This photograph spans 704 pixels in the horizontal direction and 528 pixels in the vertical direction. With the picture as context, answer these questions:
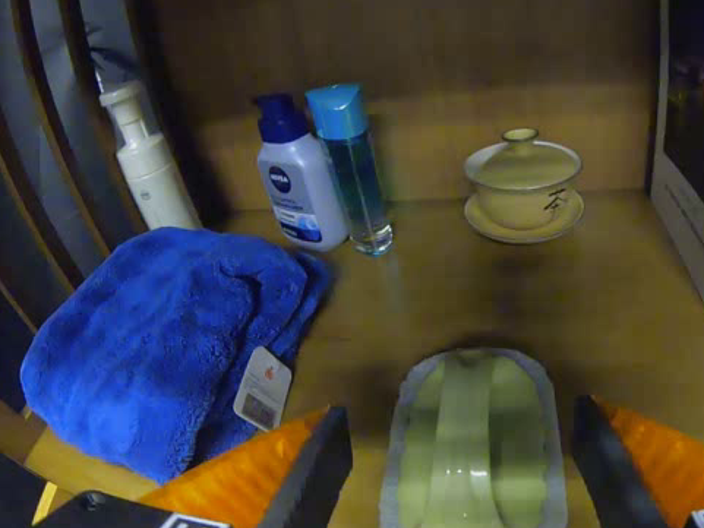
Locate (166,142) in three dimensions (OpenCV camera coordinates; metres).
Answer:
(-0.161, -0.111, 0.371)

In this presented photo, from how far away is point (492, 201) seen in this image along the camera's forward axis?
0.33 meters

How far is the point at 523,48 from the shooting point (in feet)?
1.05

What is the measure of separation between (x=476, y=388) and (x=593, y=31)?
314 mm

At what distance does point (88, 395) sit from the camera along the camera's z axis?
23.7cm

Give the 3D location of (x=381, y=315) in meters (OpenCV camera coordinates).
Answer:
(0.019, 0.039, 0.321)

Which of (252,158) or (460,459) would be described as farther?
(252,158)

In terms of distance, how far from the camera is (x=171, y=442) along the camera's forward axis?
203 mm

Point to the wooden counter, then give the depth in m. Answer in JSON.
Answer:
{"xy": [621, 325], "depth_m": 0.254}

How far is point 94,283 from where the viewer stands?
29.8 cm

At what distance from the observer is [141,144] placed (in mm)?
354

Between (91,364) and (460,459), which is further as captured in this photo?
(91,364)

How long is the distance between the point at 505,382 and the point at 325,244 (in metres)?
0.23

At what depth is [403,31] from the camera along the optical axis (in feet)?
1.10

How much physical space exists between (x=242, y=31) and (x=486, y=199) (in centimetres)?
27.1

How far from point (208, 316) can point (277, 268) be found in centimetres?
5.4

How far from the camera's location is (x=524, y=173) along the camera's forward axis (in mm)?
307

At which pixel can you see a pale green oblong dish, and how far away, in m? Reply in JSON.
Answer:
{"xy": [472, 464], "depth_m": 0.153}

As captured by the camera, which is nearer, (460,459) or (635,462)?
(635,462)
